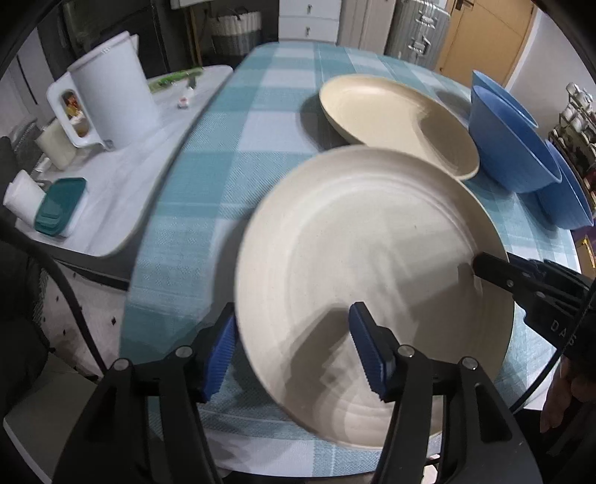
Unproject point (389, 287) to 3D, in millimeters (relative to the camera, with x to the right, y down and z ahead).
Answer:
(59, 25, 134)

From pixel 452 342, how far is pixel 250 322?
131mm

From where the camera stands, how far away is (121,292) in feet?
1.774

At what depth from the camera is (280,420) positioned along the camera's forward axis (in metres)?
0.107

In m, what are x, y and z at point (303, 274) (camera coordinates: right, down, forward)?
(0.005, 0.016, 0.133)

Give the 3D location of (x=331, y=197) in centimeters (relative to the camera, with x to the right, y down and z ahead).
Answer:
(2.4, -3.4, 15.0)

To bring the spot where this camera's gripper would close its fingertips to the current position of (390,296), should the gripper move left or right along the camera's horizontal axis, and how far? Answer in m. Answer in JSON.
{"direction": "right", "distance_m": 0.060}

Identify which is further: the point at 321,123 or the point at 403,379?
the point at 321,123

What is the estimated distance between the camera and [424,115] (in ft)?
0.775

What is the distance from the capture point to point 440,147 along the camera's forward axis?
212mm

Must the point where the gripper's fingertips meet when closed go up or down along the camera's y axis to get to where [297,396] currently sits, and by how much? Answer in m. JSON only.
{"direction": "down", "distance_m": 0.040}

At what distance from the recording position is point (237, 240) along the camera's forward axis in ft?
0.505

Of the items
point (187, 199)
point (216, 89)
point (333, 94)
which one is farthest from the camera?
point (216, 89)

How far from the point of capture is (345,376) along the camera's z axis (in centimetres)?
11.1

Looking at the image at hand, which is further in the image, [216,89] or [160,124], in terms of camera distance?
[216,89]

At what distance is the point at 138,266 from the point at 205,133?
14.8 centimetres

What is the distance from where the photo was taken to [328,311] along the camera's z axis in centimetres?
12.6

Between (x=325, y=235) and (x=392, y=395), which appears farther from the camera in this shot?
(x=325, y=235)

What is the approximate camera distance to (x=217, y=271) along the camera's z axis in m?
0.144

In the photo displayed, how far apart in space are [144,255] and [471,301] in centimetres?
24.5

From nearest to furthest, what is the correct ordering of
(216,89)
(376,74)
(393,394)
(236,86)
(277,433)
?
(393,394)
(277,433)
(236,86)
(376,74)
(216,89)

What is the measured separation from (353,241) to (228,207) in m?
0.094

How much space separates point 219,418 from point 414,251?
0.550 feet

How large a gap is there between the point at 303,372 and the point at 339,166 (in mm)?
130

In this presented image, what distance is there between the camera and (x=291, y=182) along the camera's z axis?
0.437ft

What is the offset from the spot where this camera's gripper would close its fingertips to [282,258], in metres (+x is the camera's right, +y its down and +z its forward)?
(-0.007, -0.028, 0.001)

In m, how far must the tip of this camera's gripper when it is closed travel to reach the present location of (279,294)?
0.014
